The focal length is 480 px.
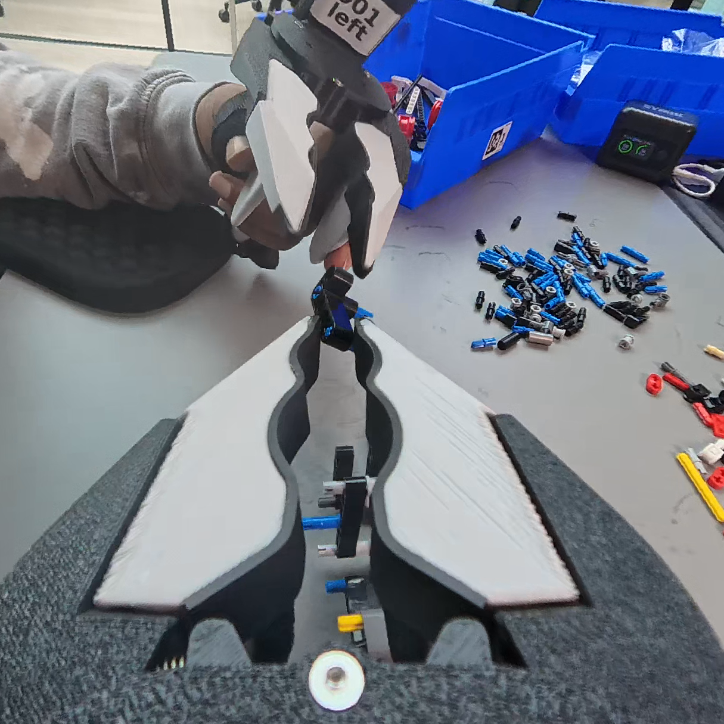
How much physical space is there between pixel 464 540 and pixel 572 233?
42.4cm

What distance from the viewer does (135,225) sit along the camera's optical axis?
13.26 inches

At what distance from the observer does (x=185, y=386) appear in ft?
0.890

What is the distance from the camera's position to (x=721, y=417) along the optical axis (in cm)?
30.3

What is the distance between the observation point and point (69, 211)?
0.336 meters

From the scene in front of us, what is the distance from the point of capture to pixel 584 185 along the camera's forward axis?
51.1cm

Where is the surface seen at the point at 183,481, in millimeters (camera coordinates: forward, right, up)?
(79, -30, -20)

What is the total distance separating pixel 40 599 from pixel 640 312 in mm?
402

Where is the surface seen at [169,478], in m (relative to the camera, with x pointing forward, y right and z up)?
(0.079, -0.033, -0.020)

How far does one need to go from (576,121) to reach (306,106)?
46.2 centimetres

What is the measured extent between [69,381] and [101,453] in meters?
0.056

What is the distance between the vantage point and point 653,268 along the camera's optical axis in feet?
1.375

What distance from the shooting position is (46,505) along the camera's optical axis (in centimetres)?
21.4

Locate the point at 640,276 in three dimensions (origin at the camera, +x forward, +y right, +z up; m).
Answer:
(0.402, 0.224, 0.068)

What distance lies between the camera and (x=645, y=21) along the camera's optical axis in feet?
2.176

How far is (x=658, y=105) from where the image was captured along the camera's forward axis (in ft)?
1.719
